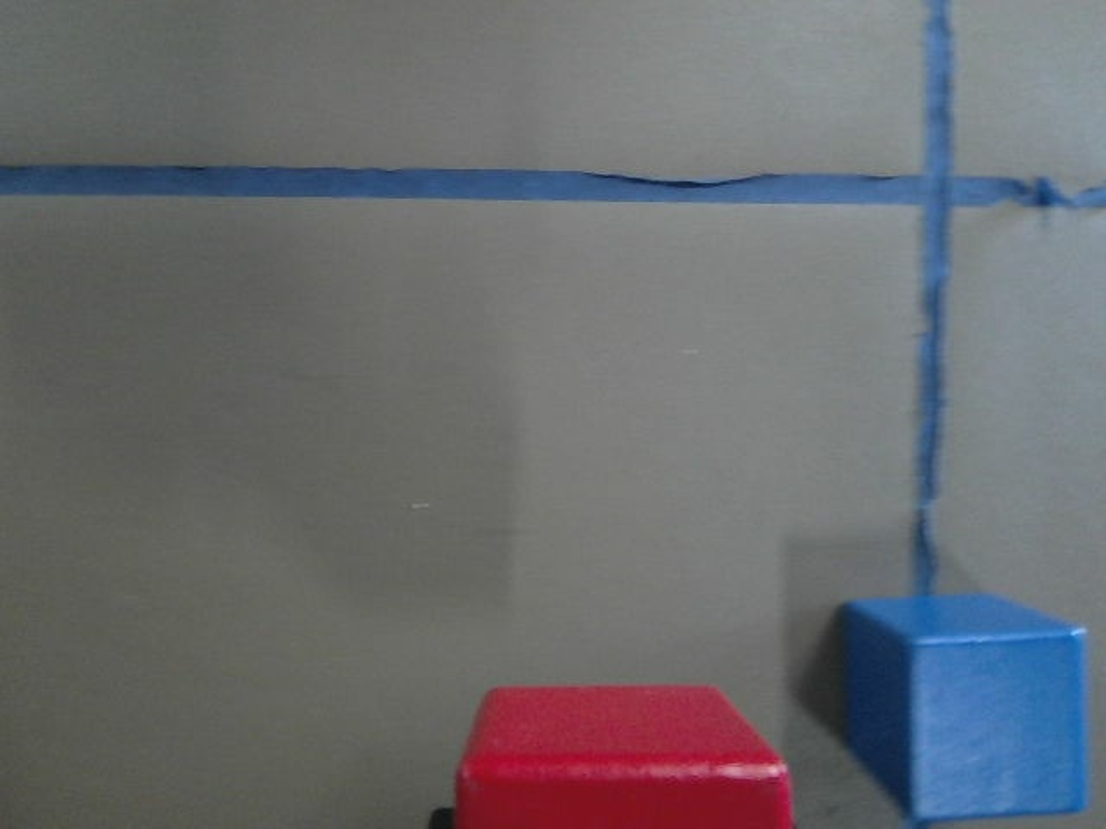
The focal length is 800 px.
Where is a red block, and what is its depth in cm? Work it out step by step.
Location: (622, 760)
Endpoints: (462, 757), (781, 757)
Apparent span = 781 - 462 = 319 px
Actual span: about 5.2 cm
Distance = focal length * actual span / apparent span = 800 * 5.2 / 319 = 13.0 cm
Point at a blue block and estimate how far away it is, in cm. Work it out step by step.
Location: (966, 700)
Endpoints: (846, 711), (1086, 705)
Apparent span = sqrt((1086 - 846)^2 + (711 - 705)^2) = 240 px
Actual span: about 6.7 cm
Distance = focal length * actual span / apparent span = 800 * 6.7 / 240 = 22.3 cm
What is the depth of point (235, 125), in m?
0.261
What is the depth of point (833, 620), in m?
0.264
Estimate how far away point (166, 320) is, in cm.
26.0
